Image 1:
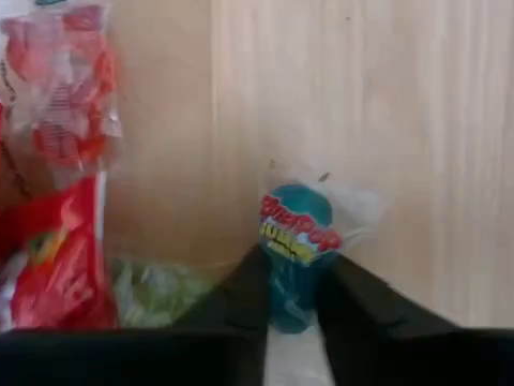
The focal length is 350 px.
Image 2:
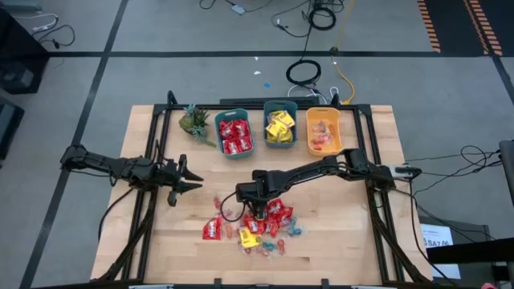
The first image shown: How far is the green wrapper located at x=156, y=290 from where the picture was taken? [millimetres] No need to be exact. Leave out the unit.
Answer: 99
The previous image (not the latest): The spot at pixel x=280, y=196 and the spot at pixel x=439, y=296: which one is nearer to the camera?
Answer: spot at pixel x=280, y=196
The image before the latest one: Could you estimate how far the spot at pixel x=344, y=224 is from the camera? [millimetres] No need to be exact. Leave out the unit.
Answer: 106
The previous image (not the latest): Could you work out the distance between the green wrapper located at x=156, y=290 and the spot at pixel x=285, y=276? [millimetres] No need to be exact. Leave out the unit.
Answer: 39
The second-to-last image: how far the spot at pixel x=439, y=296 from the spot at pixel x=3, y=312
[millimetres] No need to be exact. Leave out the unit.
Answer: 120
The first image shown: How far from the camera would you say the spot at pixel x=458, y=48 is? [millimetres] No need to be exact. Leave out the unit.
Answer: 104
